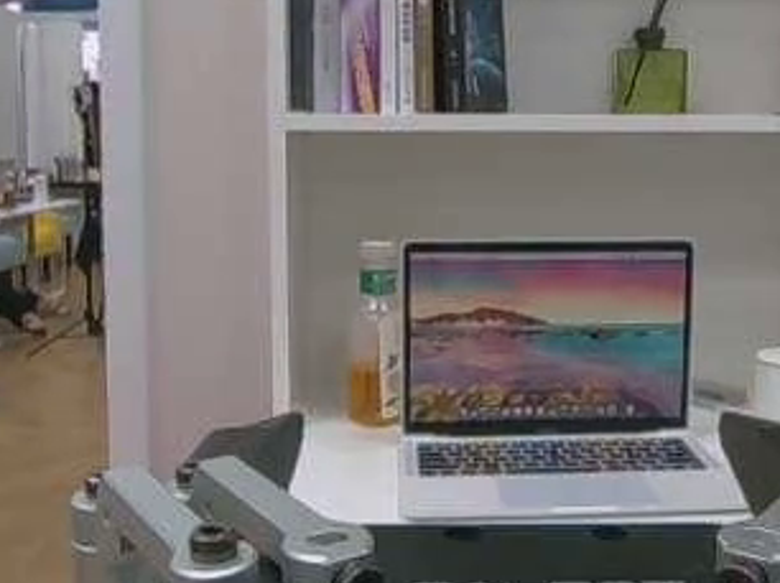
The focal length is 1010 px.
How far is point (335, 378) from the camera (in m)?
1.311
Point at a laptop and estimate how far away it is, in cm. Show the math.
Location: (549, 378)
Edges: (406, 381), (689, 381)
Size in the image = 689 - 406 = 283 px
Physical size ~ 29.0 cm
Depth = focal length * physical size / size in the image = 1010 * 29.0 / 283 = 103.5 cm
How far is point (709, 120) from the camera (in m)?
1.087
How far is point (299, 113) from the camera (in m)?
1.060
